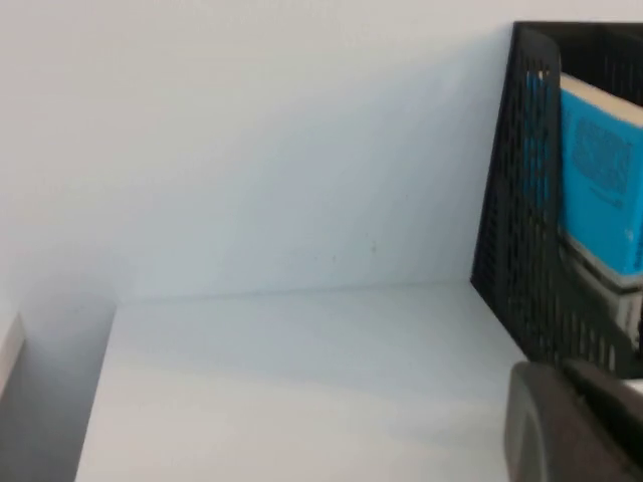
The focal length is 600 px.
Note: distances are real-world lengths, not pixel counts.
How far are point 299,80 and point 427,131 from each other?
13.7 centimetres

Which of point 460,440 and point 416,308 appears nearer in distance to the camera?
point 460,440

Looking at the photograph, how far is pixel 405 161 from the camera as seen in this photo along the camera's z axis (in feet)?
2.000

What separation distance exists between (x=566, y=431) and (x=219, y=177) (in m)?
0.523

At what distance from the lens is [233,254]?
2.032 feet

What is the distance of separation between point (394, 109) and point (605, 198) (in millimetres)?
214

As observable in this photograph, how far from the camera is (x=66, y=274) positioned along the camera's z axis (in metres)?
0.596

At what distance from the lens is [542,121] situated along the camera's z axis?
52.0cm

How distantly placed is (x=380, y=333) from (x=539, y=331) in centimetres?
14.6

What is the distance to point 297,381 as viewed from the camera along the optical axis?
529 mm

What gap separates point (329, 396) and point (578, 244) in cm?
23.8

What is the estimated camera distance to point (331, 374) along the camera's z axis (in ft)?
1.772

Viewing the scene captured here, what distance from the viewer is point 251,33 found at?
52.9 cm

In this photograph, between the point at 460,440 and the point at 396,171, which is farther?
the point at 396,171

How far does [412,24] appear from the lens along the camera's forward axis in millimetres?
550

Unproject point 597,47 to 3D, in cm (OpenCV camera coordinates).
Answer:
(26.4, -19.1, 57.8)

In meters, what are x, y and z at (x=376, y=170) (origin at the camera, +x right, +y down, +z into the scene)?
(0.059, -0.079, 0.608)

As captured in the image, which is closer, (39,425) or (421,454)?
(421,454)

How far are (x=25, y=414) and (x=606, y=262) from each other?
594mm

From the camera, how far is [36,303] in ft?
1.983

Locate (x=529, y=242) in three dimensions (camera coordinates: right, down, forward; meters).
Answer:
(0.191, -0.006, 0.550)
